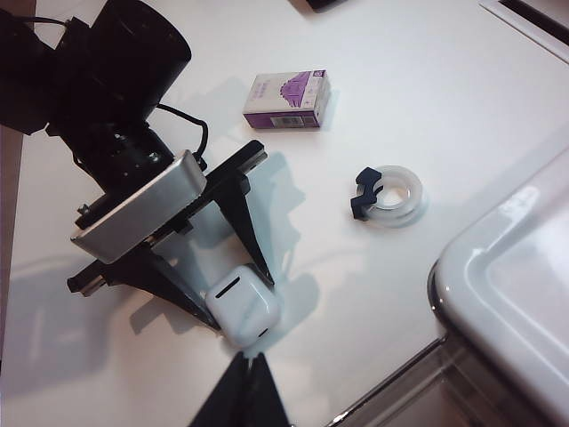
Q1. How long is a straight line from the fingertips to the small black clip located at (368, 177) (inches)? Answer in a sentence.
A1. The small black clip located at (368, 177) lies roughly 9.6 inches from the fingertips.

Q2. How far is it from the fingertips to the purple-and-white box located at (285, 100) (inches)? Answer in a sentence.
A2. The Euclidean distance from the gripper fingertips to the purple-and-white box is 12.6 inches.

